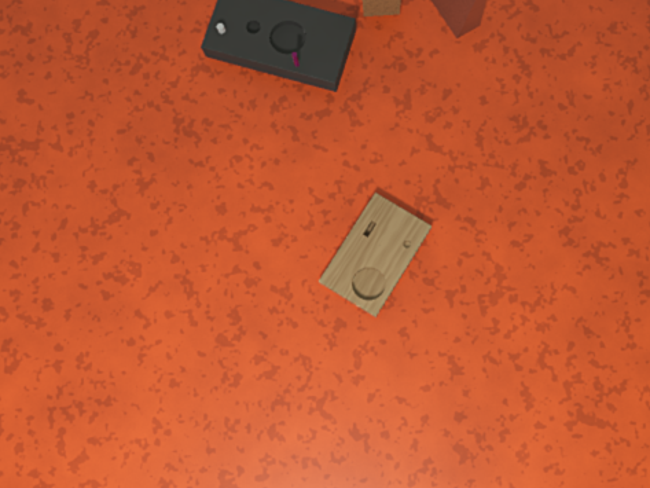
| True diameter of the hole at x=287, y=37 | 0.03 meters |
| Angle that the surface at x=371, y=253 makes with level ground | 0° |
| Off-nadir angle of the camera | 13° |
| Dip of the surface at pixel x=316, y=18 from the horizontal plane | 0° |
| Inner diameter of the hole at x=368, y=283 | 0.03 meters |
